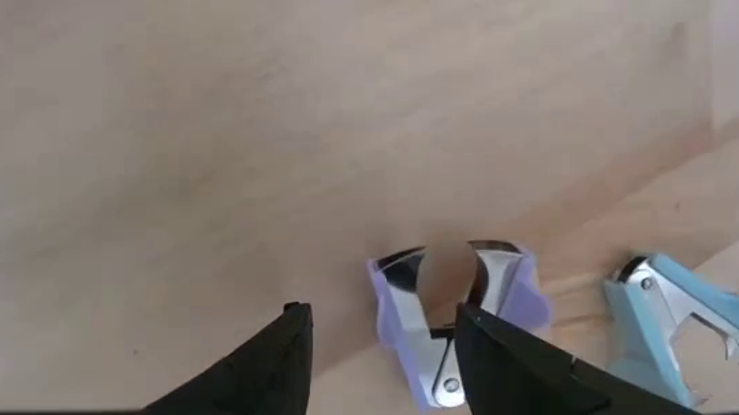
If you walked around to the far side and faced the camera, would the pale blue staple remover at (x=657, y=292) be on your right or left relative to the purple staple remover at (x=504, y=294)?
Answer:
left
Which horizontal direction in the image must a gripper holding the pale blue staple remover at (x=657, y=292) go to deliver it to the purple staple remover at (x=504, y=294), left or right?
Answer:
left
